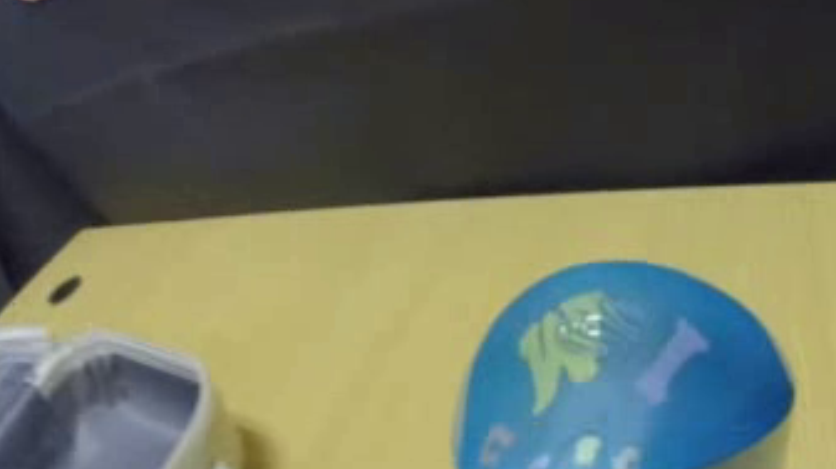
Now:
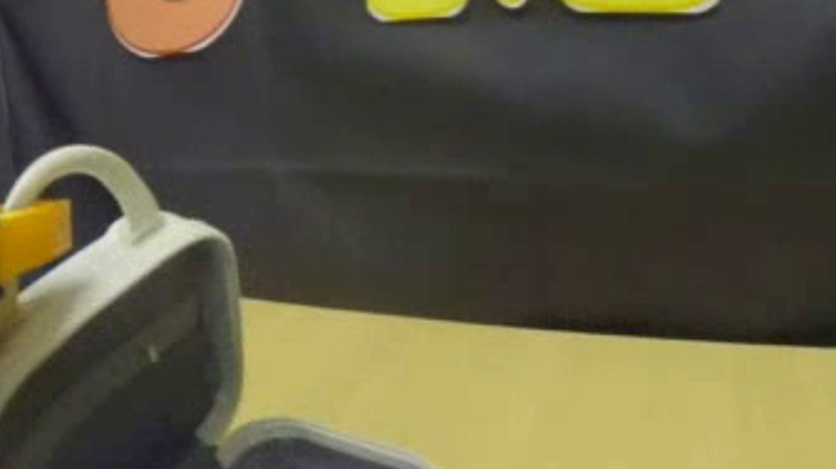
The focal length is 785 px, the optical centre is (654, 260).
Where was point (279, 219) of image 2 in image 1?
[157, 131]
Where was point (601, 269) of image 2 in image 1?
[486, 113]
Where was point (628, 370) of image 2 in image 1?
[528, 234]
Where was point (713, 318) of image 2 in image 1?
[634, 159]
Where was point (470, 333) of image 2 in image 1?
[359, 214]
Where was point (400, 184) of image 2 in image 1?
[253, 54]
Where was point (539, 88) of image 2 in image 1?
out of view
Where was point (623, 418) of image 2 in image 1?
[506, 293]
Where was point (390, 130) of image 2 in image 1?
out of view
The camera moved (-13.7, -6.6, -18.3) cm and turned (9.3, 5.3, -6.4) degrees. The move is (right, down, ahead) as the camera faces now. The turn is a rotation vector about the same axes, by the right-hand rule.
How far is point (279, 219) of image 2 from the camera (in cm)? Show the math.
Match in image 1: (157, 131)
Lens distortion: too large to triangulate
Depth by eye ≈ 88.0 cm
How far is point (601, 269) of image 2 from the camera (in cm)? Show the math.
Match in image 1: (486, 113)
Lens distortion: too large to triangulate
Depth by eye ≈ 83.4 cm
